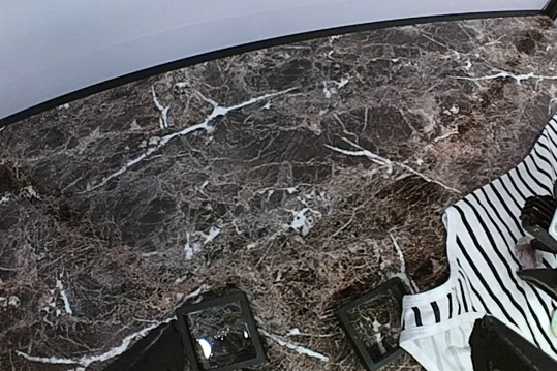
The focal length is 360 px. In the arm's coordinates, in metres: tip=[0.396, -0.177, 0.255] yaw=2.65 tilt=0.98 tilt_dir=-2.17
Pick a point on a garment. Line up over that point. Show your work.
Garment: at (485, 285)
Where the gripper would land: (283, 353)
Offset right in the picture ≈ 0.218 m
Offset up in the picture ≈ 0.058 m
Picture right, in the arm's axes = (cos(yaw), sin(yaw)) = (cos(2.65), sin(2.65)) = (-0.882, 0.472)
Picture up, in the arm's axes = (-sin(yaw), cos(yaw)) = (-0.472, -0.882)
Move = offset right · picture right + offset up · picture up = 0.218 · (-0.882, 0.472) + 0.058 · (-0.472, -0.882) = (-0.220, 0.052) m
Goal = tip + move = (0.396, -0.177) + (-0.220, 0.052) = (0.176, -0.125) m
Length of the move = √((-0.220)² + 0.052²) = 0.226 m
Lined up already (within 0.02 m)? 0.226 ≥ 0.02, so no
